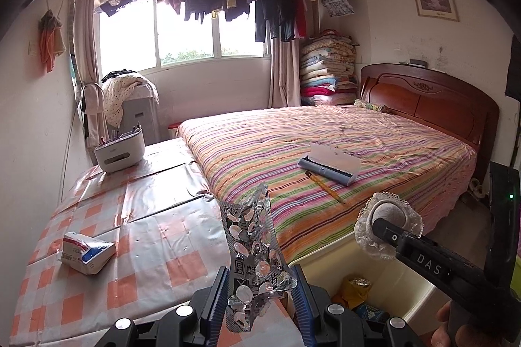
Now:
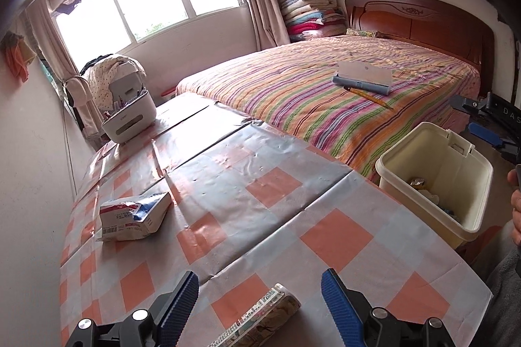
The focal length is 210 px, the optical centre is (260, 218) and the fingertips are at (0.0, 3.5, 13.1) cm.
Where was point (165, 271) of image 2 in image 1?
[92, 307]
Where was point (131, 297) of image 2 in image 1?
[67, 315]
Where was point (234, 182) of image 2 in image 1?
[162, 254]
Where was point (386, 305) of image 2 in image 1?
out of view
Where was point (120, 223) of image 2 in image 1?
[74, 255]
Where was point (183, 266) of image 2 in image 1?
[103, 309]
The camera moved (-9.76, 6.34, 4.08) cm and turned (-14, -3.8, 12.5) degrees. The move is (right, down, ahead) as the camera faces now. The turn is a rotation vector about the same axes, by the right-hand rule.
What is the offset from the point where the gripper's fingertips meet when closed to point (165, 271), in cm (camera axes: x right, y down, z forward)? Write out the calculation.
Match in image 1: (92, 307)
Lens distortion: too large to triangulate
Depth ~ 23.3 cm
Right of the camera ~ -11.7 cm
Down from the camera ~ 6.6 cm
Offset = (right, down, depth) - fingertips = (-11.7, 6.6, 23.3) - (0.0, 3.5, 13.1) = (-11.7, 3.1, 10.2) cm
Would closing now pinch that exact spot? no
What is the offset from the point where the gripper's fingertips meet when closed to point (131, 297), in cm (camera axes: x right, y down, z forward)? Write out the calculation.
Match in image 1: (67, 315)
Lens distortion: too large to triangulate
Depth ~ 22.0 cm
Right of the camera ~ -16.6 cm
Down from the camera ~ 10.3 cm
Offset = (right, down, depth) - fingertips = (-16.6, 10.3, 22.0) - (0.0, 3.5, 13.1) = (-16.6, 6.8, 8.9) cm
Would closing now pinch that exact spot? no
